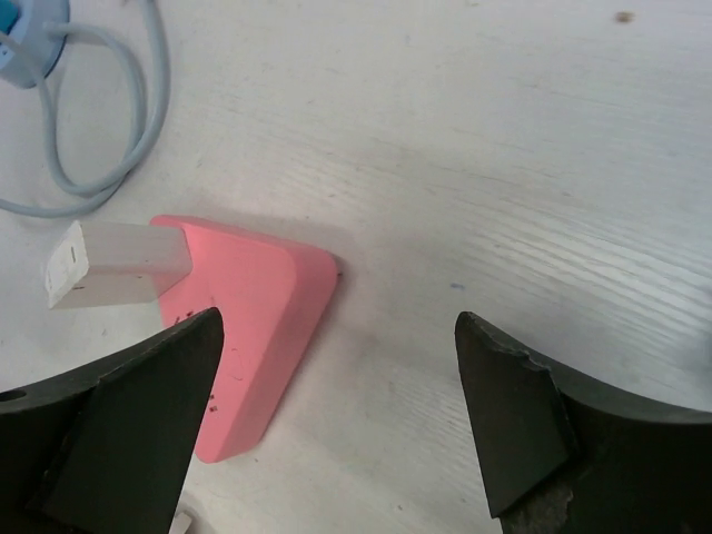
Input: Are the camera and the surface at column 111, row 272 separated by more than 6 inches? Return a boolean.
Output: true
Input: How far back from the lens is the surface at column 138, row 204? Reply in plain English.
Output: Somewhere near 12.7 inches.
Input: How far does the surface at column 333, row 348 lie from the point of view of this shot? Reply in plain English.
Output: Around 9.6 inches.
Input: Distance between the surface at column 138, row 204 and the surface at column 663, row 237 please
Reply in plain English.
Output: Straight line: 12.9 inches.
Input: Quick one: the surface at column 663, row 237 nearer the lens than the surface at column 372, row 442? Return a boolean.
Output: true
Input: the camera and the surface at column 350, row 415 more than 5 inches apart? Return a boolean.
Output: true
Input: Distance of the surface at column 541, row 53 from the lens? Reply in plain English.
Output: Roughly 8.1 inches.
